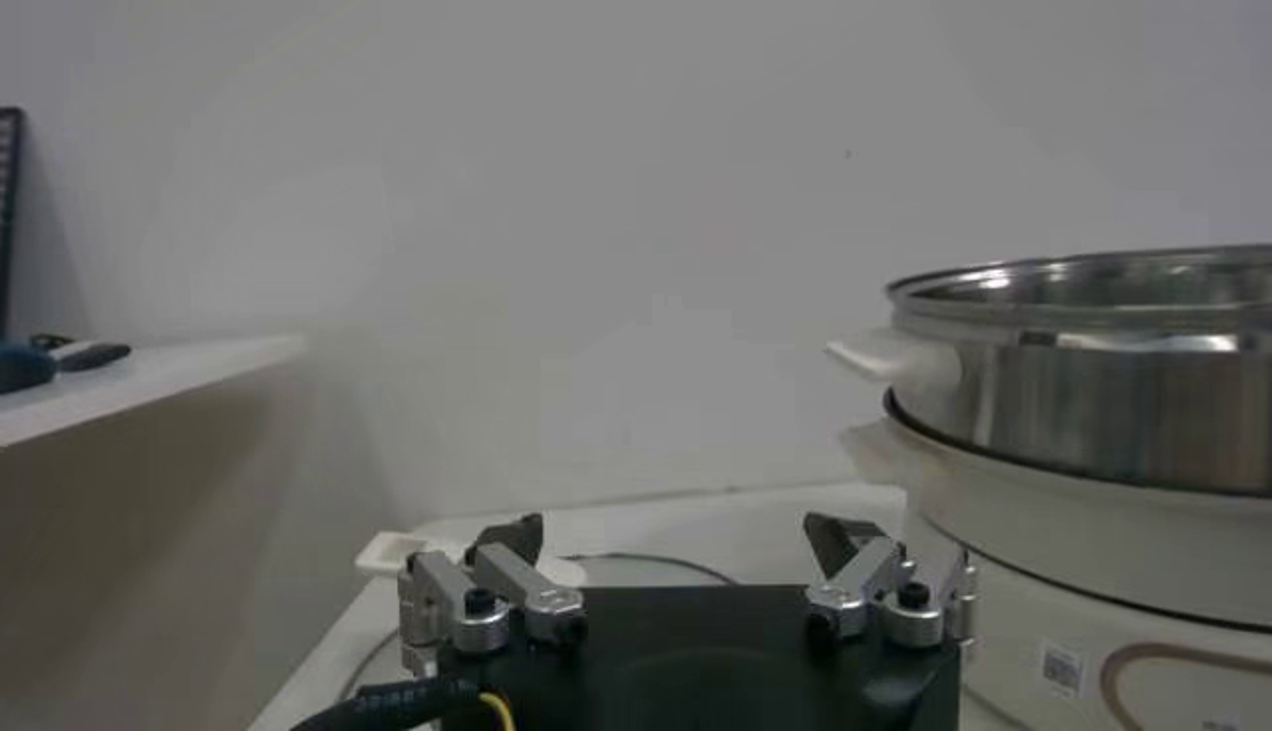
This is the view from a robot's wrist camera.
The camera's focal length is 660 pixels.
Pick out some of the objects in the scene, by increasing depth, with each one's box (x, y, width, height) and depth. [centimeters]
stainless steel steamer pot: [829, 244, 443, 253], 24.9 cm
white electric cooker: [829, 244, 443, 487], 26.7 cm
black plastic object: [0, 342, 58, 51], 41.5 cm
white shelf: [0, 336, 304, 111], 45.4 cm
black plastic object: [58, 344, 73, 27], 50.3 cm

